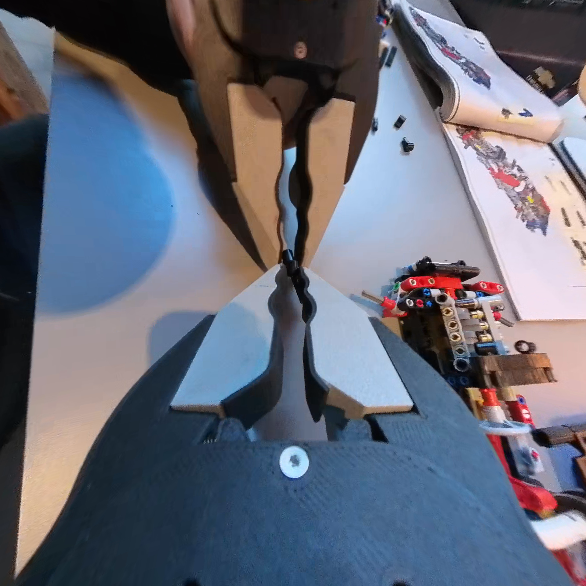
How far would I have to move to get from the surface at (417,82) to the surface at (433,12) in a straight line?
A) 130 millimeters
B) 236 millimeters

B

From the camera's point of view, is the surface at (433,12) or the surface at (259,15) farther away?
A) the surface at (433,12)
B) the surface at (259,15)

A

How far back from the lens is the surface at (280,323)?
A) 161 millimeters
B) 99 millimeters
C) 37 millimeters
D) 61 millimeters

A

At what distance from the camera does the surface at (271,449) appear?
A) 52 millimeters
B) 72 millimeters

A

how far away is the surface at (356,237) from the camera in this shot
A) 617 millimeters
B) 204 millimeters
C) 295 millimeters
D) 426 millimeters

B

Let me check the distance from the surface at (259,15) to the surface at (271,449).
A) 321 millimeters
B) 76 millimeters
C) 156 millimeters
D) 37 millimeters

C

How far away does the surface at (324,282) sit from the point where this was shot?
A) 118 millimeters
B) 529 millimeters
C) 250 millimeters

A

What depth does the camera see the surface at (417,82) at?
A) 151 millimeters
B) 322 millimeters
C) 687 millimeters

B

